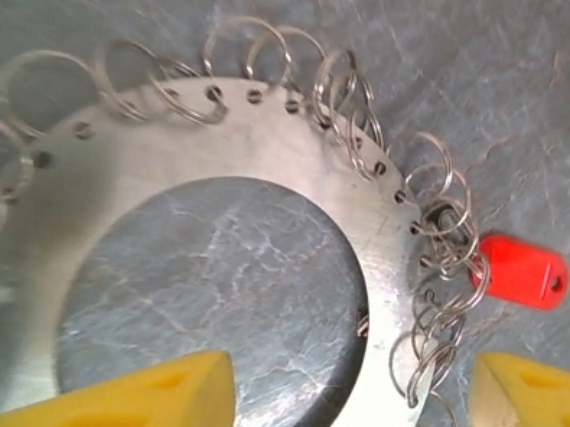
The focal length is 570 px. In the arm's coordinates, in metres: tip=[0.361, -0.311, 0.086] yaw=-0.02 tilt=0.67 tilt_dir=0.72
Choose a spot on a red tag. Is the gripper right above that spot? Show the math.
Red tag: pixel (528, 273)
Spot straight below the gripper: (220, 289)
Gap right in the picture ≈ 0.115 m
Gap up in the picture ≈ -0.008 m, ignoring height (the point only appears above the landing spot because of the viewpoint)
Picture right, in the arm's axes = (cos(yaw), sin(yaw)) = (cos(-0.02), sin(-0.02)) = (1.000, -0.020)
Picture up, in the arm's axes = (-sin(yaw), cos(yaw)) = (0.020, 1.000)
Move = gap right · picture right + gap up · picture up = 0.115 · (1.000, -0.020) + (-0.008) · (0.020, 1.000) = (0.115, -0.010) m
Goal = tip + move = (0.361, -0.311) + (0.115, -0.010) = (0.476, -0.321) m
Length of the move = √(0.115² + (-0.010)²) = 0.115 m
Lined up (within 0.02 m)? 0.115 ≥ 0.02, so no
